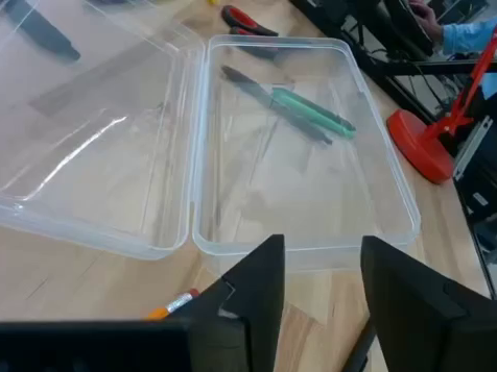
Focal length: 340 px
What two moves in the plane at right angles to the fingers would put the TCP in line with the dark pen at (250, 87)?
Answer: The horizontal and vertical correction to target the dark pen at (250, 87) is 6cm to the left and 4cm up.
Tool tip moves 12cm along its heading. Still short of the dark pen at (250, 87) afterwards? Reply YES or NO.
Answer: YES
